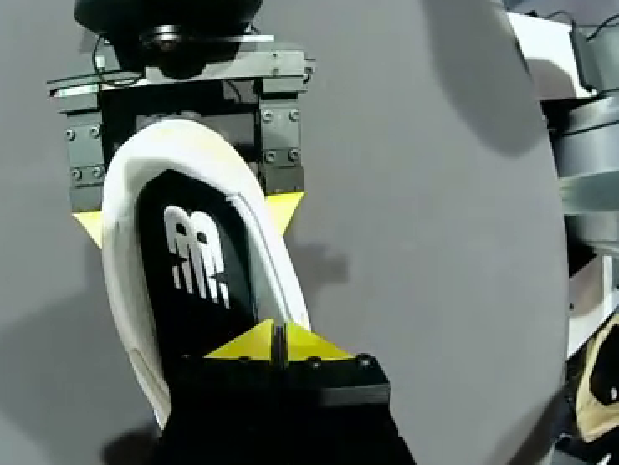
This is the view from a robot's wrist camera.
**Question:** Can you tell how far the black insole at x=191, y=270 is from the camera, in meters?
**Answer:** Estimated at 0.182 m.

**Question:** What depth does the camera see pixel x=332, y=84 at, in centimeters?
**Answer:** Somewhere near 24.2 cm.

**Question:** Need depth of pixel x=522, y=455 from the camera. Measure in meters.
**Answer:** Maybe 0.326 m.

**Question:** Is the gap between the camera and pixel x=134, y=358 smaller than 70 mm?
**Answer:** nope

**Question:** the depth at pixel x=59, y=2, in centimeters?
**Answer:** About 17.7 cm.

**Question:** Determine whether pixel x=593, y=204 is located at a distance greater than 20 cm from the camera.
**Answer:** yep

